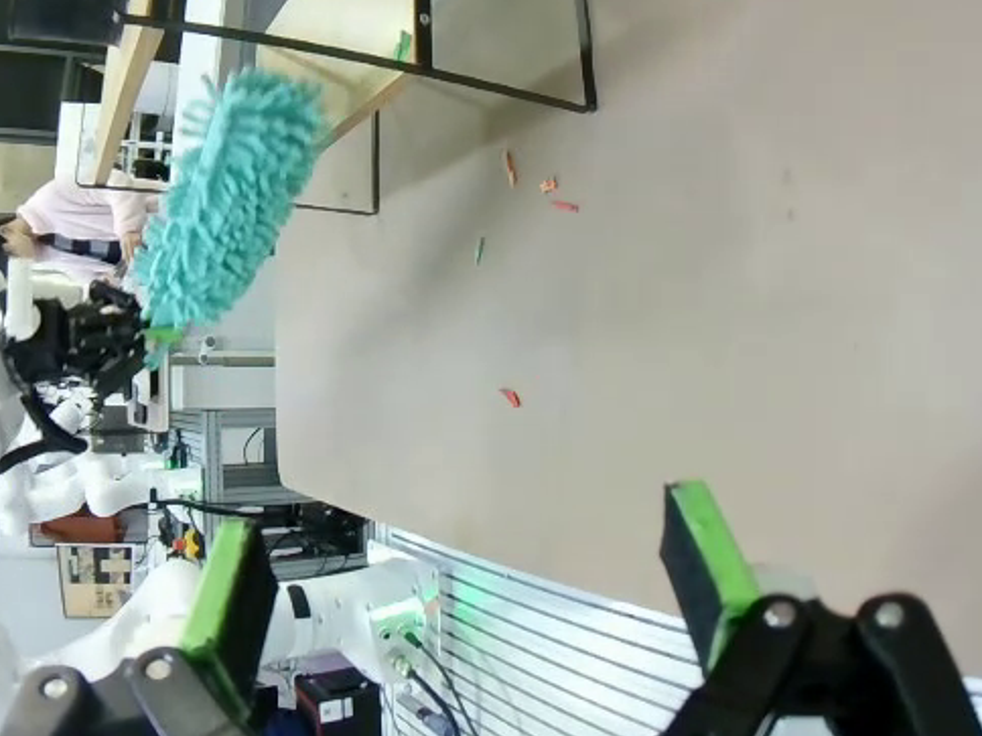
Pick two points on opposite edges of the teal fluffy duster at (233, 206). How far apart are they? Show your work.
Real span ≈ 9.8 cm
Edge pixels: (171, 187), (283, 222)
Span in the image = √((283 − 171)² + (222 − 187)²) = 117 px
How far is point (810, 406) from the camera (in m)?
0.386
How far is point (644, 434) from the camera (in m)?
0.502
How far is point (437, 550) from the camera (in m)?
1.006
